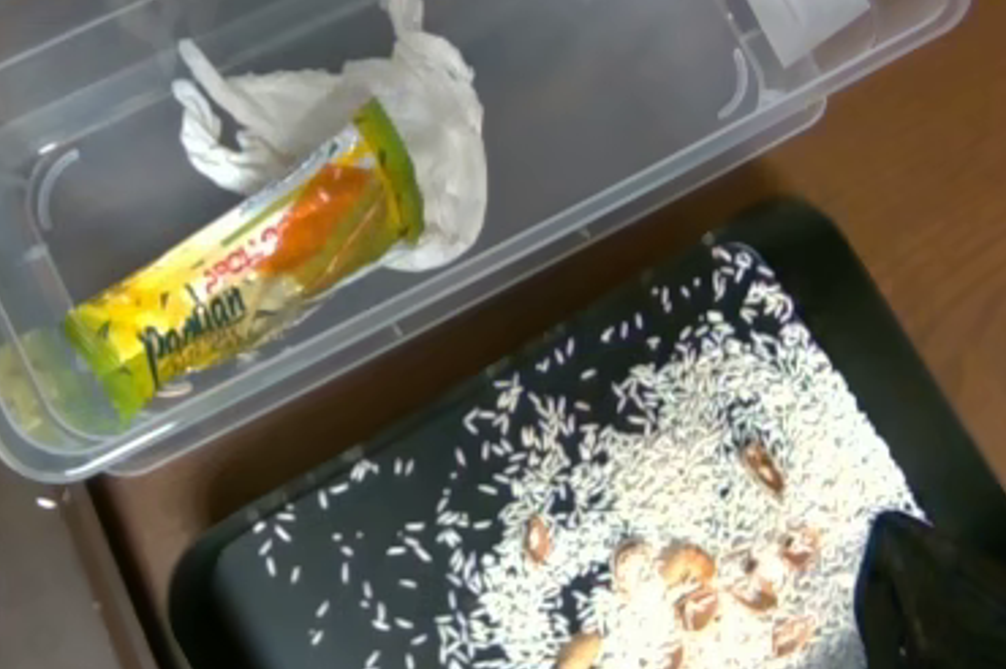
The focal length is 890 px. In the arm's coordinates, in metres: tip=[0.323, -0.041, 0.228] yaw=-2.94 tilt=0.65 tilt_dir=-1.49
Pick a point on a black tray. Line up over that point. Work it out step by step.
Black tray: at (240, 626)
Spot straight below the gripper: (347, 505)
Gap right in the image ~ -0.037 m
Gap up in the image ~ -0.043 m
Image right, in the arm's axes = (cos(yaw), sin(yaw)) = (cos(-2.94), sin(-2.94)) = (-0.980, -0.200)
Image up, in the arm's axes = (-sin(yaw), cos(yaw)) = (0.200, -0.980)
Move = gap right * image right + gap up * image up = -0.037 * (-0.980, -0.200) + (-0.043) * (0.200, -0.980) = (0.028, 0.050) m
Goal = tip + move = (0.323, -0.041) + (0.028, 0.050) = (0.351, 0.009) m
Distance to move = sqrt(0.028**2 + 0.050**2) = 0.057 m
Lined up before moving (within 0.02 m)? 0.057 >= 0.02, so no
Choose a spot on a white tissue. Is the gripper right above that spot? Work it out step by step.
White tissue: at (289, 104)
Spot straight below the gripper: (347, 505)
Gap right in the image ~ -0.025 m
Gap up in the image ~ 0.141 m
Image right, in the arm's axes = (cos(yaw), sin(yaw)) = (cos(-2.94), sin(-2.94)) = (-0.980, -0.200)
Image up, in the arm's axes = (-sin(yaw), cos(yaw)) = (0.200, -0.980)
Move = gap right * image right + gap up * image up = -0.025 * (-0.980, -0.200) + 0.141 * (0.200, -0.980) = (0.053, -0.133) m
Goal = tip + move = (0.323, -0.041) + (0.053, -0.133) = (0.376, -0.174) m
Distance to move = sqrt(0.053**2 + (-0.133)**2) = 0.143 m
Lined up (within 0.02 m)? 0.143 >= 0.02, so no
